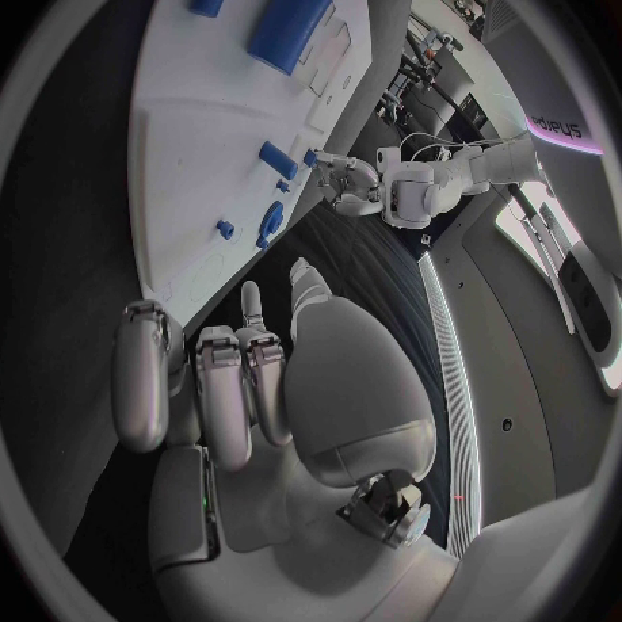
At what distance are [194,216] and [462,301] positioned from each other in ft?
7.466

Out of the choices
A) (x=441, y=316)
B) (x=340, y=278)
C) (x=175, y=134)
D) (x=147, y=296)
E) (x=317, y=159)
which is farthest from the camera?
(x=441, y=316)

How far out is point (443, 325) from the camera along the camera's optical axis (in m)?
1.650

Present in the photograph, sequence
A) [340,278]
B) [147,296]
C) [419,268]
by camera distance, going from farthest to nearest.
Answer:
[419,268] > [340,278] > [147,296]

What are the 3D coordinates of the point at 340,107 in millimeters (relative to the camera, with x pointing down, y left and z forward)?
(-303, -59, 257)

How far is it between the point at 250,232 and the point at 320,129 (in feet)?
0.598

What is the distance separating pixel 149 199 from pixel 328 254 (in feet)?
3.600

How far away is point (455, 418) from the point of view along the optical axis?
1014 millimetres

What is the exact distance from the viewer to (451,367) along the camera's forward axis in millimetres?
1294

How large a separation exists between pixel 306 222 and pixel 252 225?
969 mm

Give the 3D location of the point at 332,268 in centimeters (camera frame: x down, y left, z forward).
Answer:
(-20.0, -12.9, 106.9)

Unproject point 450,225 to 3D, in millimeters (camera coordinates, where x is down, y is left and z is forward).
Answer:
(-1131, -2347, 2418)

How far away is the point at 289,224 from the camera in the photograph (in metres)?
0.499

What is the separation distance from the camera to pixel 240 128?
101 mm

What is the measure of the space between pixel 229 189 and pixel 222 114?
60 mm

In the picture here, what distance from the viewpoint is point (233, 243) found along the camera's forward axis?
233 millimetres

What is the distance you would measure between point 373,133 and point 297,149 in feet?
4.246

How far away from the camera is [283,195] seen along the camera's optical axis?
308 millimetres

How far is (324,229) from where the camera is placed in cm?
126.6

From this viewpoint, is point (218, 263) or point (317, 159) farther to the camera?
point (317, 159)

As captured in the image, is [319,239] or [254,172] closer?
[254,172]

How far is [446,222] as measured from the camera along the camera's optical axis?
244.0 centimetres

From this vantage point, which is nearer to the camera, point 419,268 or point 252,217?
point 252,217
